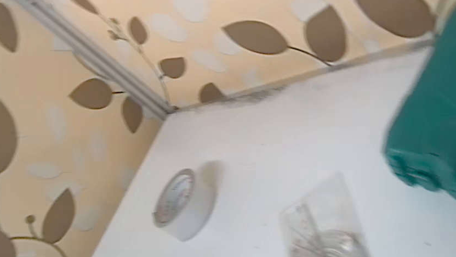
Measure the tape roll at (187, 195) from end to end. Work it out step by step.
True size: about 8.7 cm
Endpoints: (167, 231), (201, 180)
Size in the image = sqrt((201 - 167)^2 + (231 - 180)^2) = 61 px
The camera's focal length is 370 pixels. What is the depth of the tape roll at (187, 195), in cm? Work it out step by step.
Distance from the camera = focal length * true size / size in the image = 370 * 8.7 / 61 = 52.8 cm
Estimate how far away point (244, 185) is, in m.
0.547
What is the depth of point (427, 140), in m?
0.307
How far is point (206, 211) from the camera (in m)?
0.565
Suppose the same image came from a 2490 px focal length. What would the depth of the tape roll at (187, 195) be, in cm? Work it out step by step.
Distance from the camera = focal length * true size / size in the image = 2490 * 8.7 / 61 = 355.1 cm
